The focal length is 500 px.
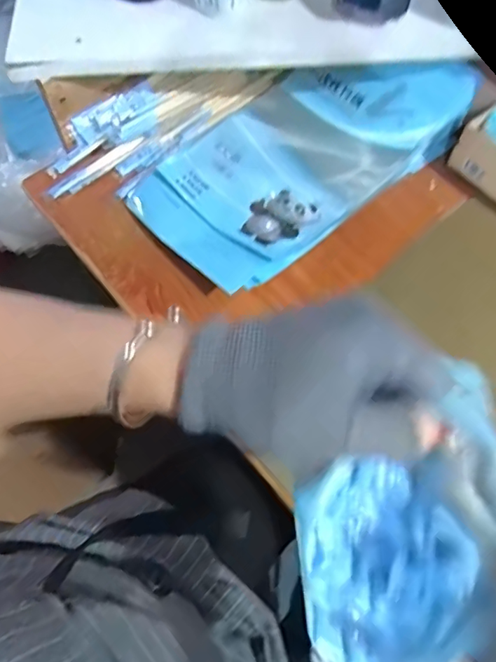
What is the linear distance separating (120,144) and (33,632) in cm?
54.2

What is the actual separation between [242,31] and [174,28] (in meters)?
0.078

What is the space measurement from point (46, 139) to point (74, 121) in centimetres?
25.9

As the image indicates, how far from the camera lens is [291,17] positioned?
1.940ft

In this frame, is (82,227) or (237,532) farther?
(82,227)

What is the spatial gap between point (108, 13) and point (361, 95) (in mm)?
312

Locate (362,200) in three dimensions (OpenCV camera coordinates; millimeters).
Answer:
(135, -154, 595)

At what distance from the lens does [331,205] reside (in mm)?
588

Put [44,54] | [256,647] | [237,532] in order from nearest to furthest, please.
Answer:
[256,647], [237,532], [44,54]

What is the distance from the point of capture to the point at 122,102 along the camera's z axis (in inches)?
24.37

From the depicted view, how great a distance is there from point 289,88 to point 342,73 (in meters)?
0.070

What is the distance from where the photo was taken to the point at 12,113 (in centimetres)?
84.7

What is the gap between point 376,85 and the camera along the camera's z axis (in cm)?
62.3

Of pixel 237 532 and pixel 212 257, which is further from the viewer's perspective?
pixel 212 257

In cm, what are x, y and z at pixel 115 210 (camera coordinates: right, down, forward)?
(-15.8, -14.3, 60.1)

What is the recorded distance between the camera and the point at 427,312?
2.009 feet

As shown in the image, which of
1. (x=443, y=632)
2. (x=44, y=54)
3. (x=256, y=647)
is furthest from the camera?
(x=44, y=54)

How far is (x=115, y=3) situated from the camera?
570mm

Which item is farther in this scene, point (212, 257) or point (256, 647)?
point (212, 257)

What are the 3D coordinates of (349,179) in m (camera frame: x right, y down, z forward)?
(0.121, -0.181, 0.600)

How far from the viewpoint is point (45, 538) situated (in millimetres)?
451

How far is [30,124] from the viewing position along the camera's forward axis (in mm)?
825

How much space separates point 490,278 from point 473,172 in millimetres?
129
